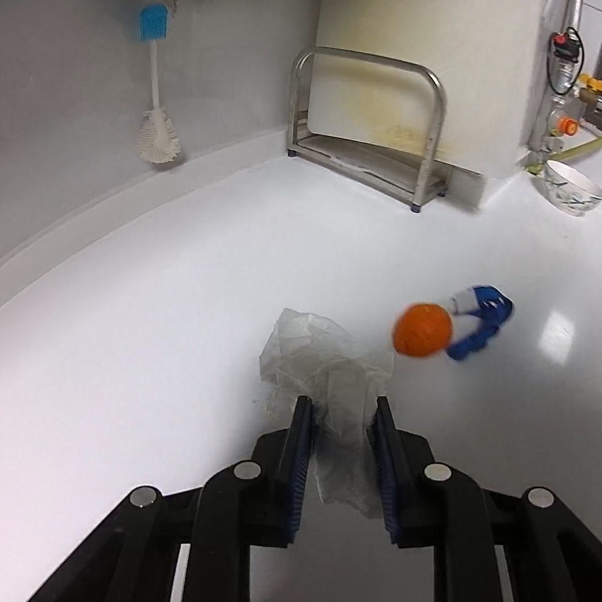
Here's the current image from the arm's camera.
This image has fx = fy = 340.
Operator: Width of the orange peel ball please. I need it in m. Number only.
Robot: 0.045
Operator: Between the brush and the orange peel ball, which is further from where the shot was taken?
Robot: brush
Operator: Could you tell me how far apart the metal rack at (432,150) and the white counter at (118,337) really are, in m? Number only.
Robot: 0.345
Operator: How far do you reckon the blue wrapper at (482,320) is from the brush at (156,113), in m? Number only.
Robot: 0.373
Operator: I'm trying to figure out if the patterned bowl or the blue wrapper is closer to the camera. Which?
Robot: blue wrapper
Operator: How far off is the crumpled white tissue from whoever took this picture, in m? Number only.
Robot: 0.137
